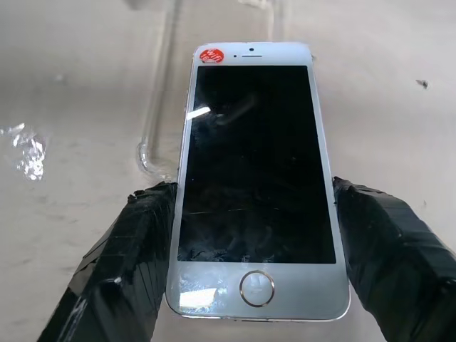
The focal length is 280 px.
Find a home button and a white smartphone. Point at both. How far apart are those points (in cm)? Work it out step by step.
Home button: pixel (257, 288), depth ~ 8.6 cm
White smartphone: pixel (257, 252), depth ~ 9.1 cm
Offset across the image ~ 1.0 cm
Depth offset = 9.1 - 8.6 = 0.5 cm
Total distance = sqrt(offset across the image**2 + depth offset**2) = sqrt(1.0**2 + 0.5**2) = 1.1 cm
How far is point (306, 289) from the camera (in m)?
0.085
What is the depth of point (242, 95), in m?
0.119
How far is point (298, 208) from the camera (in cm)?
9.6
